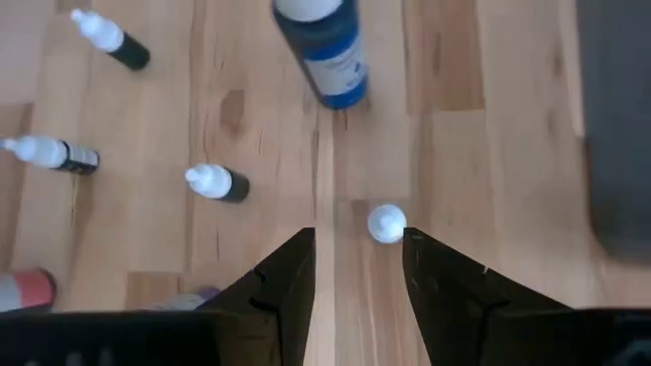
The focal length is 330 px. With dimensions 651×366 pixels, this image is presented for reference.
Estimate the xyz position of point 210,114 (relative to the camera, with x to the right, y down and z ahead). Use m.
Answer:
(-0.079, -0.045, 0.214)

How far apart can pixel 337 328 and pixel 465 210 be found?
95mm

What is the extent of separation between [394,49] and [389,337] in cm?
16.5

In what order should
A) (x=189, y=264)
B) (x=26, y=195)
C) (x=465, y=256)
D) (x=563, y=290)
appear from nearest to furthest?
(x=465, y=256)
(x=563, y=290)
(x=189, y=264)
(x=26, y=195)

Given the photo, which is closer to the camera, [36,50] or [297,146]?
[297,146]

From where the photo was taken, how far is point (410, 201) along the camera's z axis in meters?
0.185

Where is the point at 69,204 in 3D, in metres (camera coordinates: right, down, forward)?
(-0.177, 0.014, 0.220)

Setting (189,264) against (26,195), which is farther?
(26,195)

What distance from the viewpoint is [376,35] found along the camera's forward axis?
20.4cm

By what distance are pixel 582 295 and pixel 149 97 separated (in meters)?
0.282

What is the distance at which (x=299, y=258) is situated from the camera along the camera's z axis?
80 millimetres

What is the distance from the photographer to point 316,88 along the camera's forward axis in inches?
6.86

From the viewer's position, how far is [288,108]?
20.6cm

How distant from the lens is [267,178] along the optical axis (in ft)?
0.659

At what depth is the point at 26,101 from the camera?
23.9 centimetres

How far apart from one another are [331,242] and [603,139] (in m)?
0.156

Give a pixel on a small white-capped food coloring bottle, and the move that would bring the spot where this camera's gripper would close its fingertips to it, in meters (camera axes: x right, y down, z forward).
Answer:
(388, 224), offset (0.015, -0.001, 0.038)

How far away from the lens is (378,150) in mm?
192
